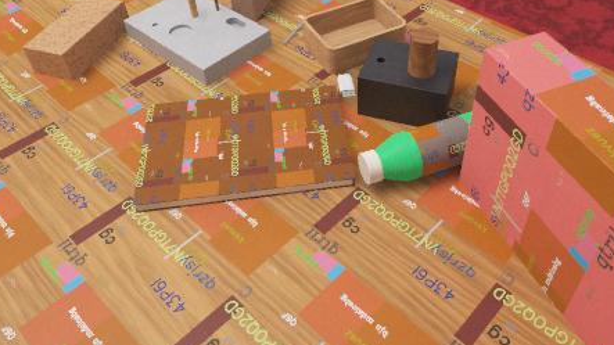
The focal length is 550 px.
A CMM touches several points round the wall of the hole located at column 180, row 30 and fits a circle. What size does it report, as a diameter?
2.8 centimeters
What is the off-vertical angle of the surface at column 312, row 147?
90 degrees
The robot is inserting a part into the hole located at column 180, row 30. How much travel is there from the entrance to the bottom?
0.5 centimeters
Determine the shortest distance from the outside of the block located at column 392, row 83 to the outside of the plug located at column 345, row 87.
0.9 centimeters
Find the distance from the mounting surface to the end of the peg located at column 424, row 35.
4.3 centimeters
